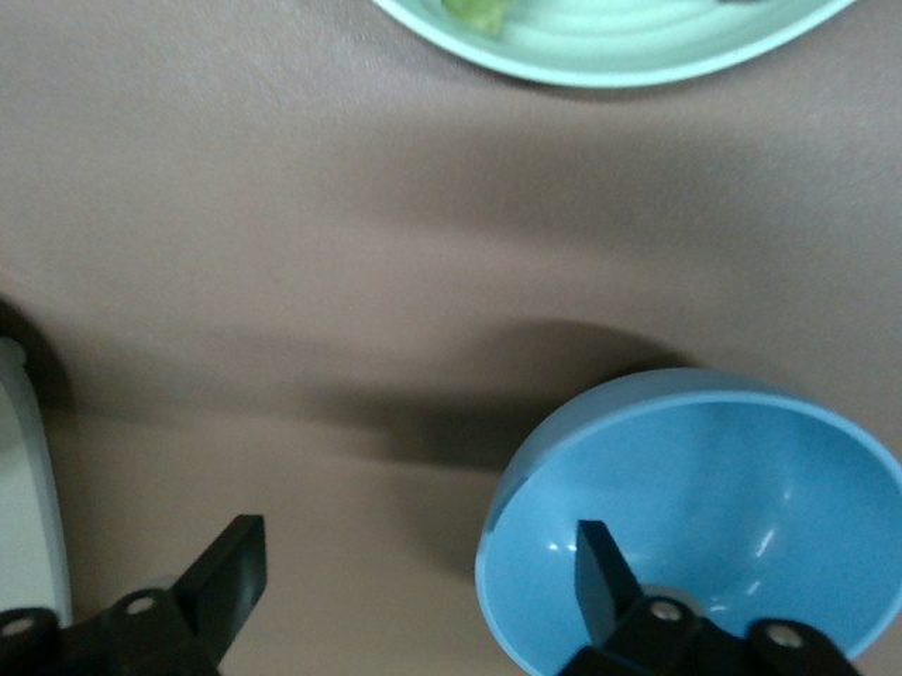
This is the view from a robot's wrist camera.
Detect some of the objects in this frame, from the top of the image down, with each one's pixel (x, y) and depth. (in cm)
- mint green plate: [563, 42]; 15.3 cm
- white plastic object: [33, 561]; 21.4 cm

